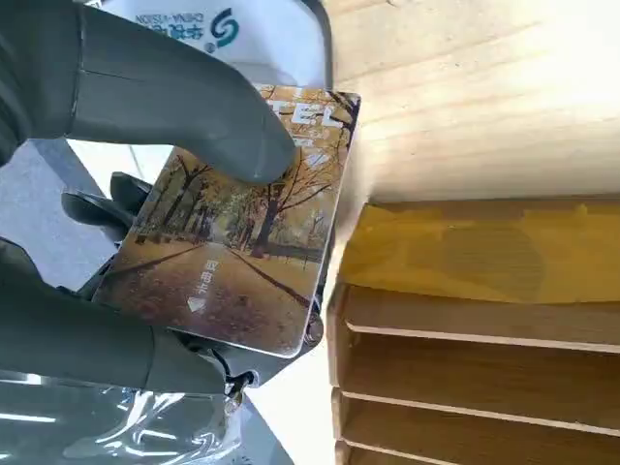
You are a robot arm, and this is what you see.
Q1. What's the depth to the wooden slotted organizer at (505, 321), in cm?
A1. 14cm

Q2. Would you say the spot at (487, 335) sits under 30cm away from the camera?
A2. yes

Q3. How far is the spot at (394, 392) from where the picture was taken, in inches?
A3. 6in

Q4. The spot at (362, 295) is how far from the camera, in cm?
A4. 16cm

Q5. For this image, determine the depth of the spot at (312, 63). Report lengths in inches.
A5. 6in

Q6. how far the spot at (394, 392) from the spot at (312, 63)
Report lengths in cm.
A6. 13cm

